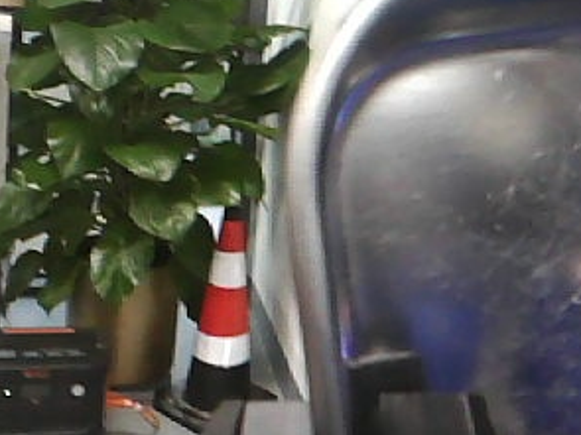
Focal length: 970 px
> Depth to pixel (x=174, y=203), please. A rough figure will do. Reply in plain English.
About 2.1 meters.
> If I'm looking through this camera, how far away is pixel (x=91, y=274)? A rough figure will do. Reply in plain English.
Roughly 2.2 meters from the viewpoint.
> Does the camera see pixel (x=359, y=166) from a shorter distance than pixel (x=18, y=191)?
Yes.
> If I'm looking through this camera, how far away is pixel (x=180, y=115)? A rough figure will do. Reply in plain English.
Depth: 2.2 meters.
